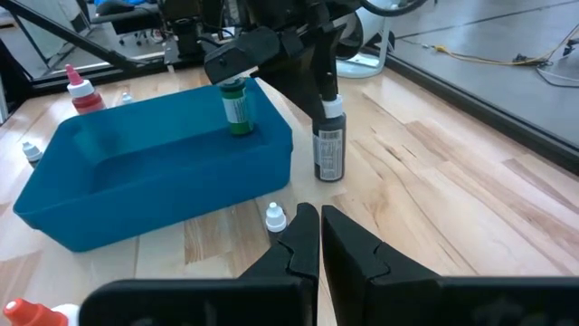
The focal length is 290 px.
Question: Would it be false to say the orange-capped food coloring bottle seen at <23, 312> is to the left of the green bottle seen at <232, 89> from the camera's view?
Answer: no

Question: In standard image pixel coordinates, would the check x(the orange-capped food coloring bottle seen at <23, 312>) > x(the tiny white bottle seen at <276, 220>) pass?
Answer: no

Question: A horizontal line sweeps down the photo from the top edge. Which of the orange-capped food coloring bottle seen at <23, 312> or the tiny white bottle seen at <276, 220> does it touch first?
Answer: the tiny white bottle

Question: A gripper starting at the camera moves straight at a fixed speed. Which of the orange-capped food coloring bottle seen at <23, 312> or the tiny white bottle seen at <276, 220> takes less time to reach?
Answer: the orange-capped food coloring bottle

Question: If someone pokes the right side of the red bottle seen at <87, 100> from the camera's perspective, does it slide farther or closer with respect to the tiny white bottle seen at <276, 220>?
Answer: farther

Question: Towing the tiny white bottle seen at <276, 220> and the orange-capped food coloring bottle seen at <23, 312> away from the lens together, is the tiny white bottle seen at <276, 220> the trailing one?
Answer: no

